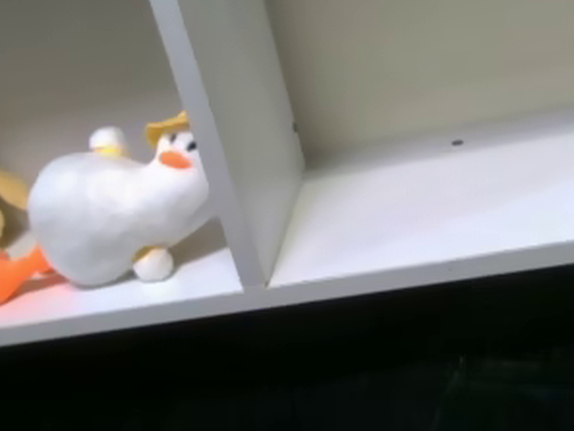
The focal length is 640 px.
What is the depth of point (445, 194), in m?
0.375
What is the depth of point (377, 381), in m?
0.374
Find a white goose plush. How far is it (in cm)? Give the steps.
Pixel: (116, 207)
Edge pixels: (72, 155), (96, 285)
Apparent span = √((96 - 72)² + (285 - 155)²) = 132 px
True span ≈ 7.4 cm
Depth = focal length × true span / apparent span = 640 × 7.4 / 132 = 35.9 cm
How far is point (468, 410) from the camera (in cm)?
33.6
